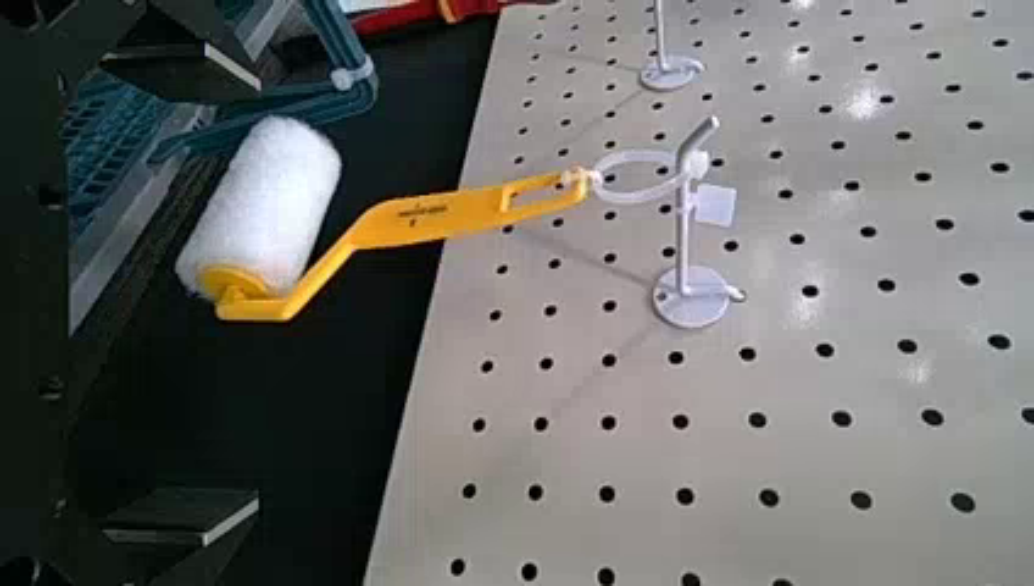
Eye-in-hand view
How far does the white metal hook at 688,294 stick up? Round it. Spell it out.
nine centimetres
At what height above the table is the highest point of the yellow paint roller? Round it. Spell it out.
eleven centimetres
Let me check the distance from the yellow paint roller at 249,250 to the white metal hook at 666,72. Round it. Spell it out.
twenty-seven centimetres
